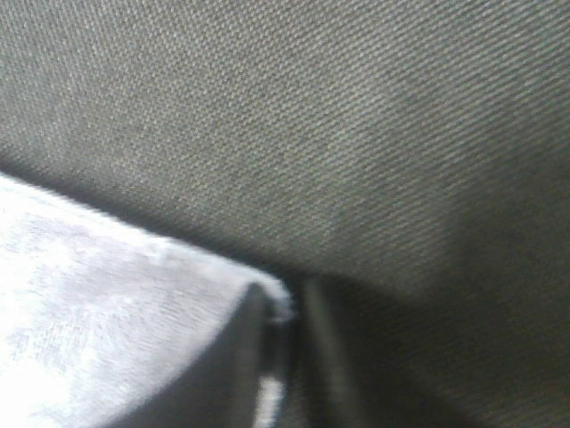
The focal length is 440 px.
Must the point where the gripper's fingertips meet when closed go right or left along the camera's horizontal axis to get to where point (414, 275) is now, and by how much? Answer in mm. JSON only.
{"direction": "right", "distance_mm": 30}

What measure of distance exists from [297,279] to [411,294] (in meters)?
0.027

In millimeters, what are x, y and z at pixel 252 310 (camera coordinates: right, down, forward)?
(-7, 24, 98)

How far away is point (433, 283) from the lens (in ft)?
0.339

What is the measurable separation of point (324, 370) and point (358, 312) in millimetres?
31

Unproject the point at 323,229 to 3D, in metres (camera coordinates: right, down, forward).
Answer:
(0.009, 0.008, 0.108)

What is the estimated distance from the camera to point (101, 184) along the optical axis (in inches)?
4.71

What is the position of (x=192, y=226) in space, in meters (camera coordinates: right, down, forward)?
(-0.024, 0.007, 0.115)

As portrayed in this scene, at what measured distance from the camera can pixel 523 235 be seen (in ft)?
0.324

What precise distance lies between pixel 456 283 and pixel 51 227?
107mm

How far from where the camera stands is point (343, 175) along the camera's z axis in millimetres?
107

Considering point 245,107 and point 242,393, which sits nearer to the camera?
point 242,393

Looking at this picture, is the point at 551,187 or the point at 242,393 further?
the point at 551,187

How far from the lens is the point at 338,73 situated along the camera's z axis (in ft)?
0.348

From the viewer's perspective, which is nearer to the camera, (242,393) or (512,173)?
(242,393)

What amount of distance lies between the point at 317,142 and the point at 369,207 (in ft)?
0.066

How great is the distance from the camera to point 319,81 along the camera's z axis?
4.22 inches

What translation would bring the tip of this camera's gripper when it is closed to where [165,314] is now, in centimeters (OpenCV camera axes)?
(-3.3, 0.0, 0.2)

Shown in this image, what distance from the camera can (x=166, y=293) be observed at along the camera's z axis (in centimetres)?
12.1

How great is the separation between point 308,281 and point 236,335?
27 millimetres

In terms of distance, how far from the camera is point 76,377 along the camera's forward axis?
0.128m

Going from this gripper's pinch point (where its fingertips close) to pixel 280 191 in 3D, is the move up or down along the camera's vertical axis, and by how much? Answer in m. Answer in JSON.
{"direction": "up", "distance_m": 0.033}

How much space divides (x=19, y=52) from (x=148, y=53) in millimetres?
38

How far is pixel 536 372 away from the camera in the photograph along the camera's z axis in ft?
0.325

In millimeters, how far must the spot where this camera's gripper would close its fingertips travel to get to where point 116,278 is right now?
48
